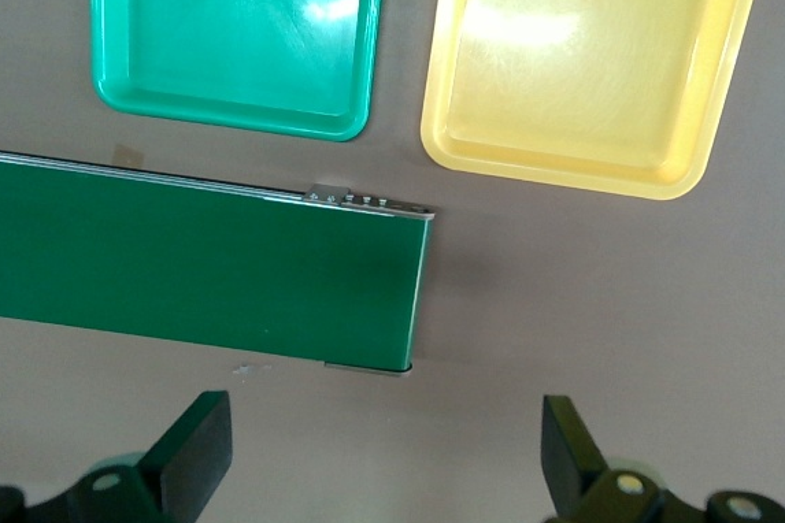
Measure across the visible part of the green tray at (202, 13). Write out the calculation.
True size ≈ 25.4 cm
Edges: (92, 13), (378, 13)
Apparent size = 378 - 92 = 286 px
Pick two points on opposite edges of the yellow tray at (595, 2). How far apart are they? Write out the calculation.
True size ≈ 26.4 cm
Edges: (438, 2), (739, 44)
Apparent size = sqrt((739 - 438)^2 + (44 - 2)^2) = 304 px
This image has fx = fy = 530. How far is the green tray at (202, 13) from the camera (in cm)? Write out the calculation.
Distance from the camera = focal length * true size / apparent size = 530 * 25.4 / 286 = 47.1 cm
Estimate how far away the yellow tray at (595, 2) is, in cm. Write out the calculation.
Distance from the camera = focal length * true size / apparent size = 530 * 26.4 / 304 = 46.0 cm
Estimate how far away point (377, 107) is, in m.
0.502
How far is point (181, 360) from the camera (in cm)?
57.7
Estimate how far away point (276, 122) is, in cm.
48.9
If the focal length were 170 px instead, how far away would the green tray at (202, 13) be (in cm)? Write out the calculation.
Distance from the camera = focal length * true size / apparent size = 170 * 25.4 / 286 = 15.1 cm
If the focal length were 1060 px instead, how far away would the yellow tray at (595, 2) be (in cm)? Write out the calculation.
Distance from the camera = focal length * true size / apparent size = 1060 * 26.4 / 304 = 92.1 cm
